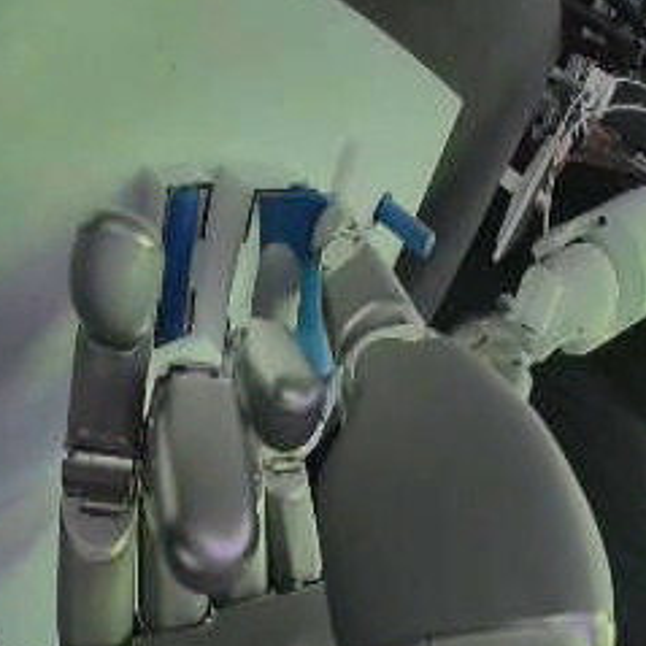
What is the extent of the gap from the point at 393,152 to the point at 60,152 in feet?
0.73

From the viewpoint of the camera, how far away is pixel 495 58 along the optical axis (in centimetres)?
32.9

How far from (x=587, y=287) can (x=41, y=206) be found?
41.9 centimetres

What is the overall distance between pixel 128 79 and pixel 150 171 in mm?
28

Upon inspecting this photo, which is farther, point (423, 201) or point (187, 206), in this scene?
point (423, 201)

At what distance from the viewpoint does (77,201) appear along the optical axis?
96 mm

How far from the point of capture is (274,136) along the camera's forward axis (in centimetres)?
15.6

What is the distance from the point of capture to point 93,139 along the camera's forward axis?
9.2cm

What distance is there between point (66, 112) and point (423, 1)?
0.20m

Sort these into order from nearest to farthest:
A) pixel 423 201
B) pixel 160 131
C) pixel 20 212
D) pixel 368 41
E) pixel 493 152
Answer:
pixel 20 212 → pixel 160 131 → pixel 368 41 → pixel 423 201 → pixel 493 152

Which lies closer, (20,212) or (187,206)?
(20,212)

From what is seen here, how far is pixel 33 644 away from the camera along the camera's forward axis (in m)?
0.16

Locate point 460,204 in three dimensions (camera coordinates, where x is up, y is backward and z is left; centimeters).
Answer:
(14.1, -49.9, -19.9)

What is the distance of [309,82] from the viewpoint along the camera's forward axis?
0.513ft

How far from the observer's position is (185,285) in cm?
13.5

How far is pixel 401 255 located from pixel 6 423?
0.37m

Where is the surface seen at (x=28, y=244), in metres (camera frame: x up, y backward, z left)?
(0.021, -0.087, 0.088)

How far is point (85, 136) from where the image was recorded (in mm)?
89

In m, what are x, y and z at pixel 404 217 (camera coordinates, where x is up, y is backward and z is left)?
(0.058, -0.242, -0.055)

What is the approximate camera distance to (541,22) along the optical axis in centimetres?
39.6

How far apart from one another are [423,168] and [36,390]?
1.036ft

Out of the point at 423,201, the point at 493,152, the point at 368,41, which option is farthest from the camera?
the point at 493,152

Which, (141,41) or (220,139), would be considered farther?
(220,139)
